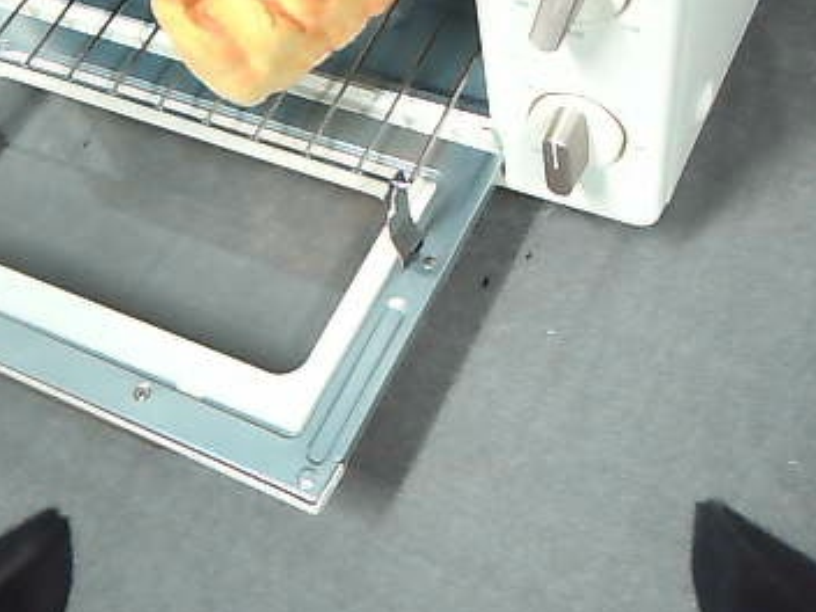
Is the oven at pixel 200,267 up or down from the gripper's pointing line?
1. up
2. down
2.

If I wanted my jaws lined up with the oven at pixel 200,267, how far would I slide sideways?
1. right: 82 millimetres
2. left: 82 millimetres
2.

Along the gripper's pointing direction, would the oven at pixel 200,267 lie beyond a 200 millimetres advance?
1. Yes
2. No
1.

